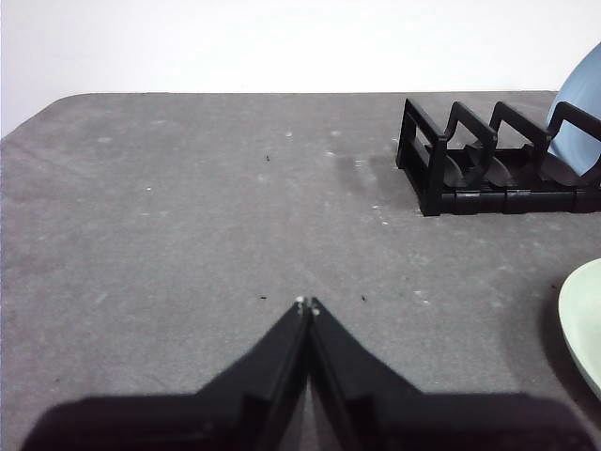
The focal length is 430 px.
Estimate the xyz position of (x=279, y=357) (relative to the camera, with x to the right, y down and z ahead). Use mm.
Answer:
(-6, 28, 92)

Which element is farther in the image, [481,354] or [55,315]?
[55,315]

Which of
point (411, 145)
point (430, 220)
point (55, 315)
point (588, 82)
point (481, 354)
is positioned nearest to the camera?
point (481, 354)

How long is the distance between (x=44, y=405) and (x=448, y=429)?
0.25 m

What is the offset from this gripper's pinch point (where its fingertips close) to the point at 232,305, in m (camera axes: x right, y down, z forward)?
(-0.052, 0.029, 0.166)

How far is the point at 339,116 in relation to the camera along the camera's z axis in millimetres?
643

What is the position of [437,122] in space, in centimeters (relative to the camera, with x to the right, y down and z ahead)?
(19.3, -15.4, 63.7)

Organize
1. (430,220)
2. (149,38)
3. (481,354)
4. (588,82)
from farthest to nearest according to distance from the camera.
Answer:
1. (149,38)
2. (588,82)
3. (430,220)
4. (481,354)

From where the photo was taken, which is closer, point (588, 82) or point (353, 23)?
point (588, 82)

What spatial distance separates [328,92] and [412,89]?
15.5 centimetres

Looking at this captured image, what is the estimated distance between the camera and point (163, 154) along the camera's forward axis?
518mm

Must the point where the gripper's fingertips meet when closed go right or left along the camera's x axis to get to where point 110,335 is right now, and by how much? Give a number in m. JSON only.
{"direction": "left", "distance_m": 0.126}

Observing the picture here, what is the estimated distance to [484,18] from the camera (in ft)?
2.36

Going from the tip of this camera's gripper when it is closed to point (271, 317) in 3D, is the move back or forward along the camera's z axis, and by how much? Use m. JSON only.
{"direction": "forward", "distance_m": 0.158}

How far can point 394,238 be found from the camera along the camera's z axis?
374 millimetres

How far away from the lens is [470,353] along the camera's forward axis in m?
0.27

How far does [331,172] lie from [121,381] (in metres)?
0.31

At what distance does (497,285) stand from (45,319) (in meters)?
0.32

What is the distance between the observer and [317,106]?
0.69 metres

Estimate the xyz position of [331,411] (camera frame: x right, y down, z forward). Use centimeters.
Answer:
(0.5, 3.8, 8.7)

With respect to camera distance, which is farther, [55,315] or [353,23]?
[353,23]

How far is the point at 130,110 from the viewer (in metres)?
0.66

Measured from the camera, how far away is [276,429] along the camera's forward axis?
8.0 cm

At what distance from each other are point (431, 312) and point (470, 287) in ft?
0.14

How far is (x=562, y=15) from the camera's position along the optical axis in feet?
2.36

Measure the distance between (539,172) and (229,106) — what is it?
45.6 centimetres

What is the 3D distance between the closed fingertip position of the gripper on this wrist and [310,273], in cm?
19.8
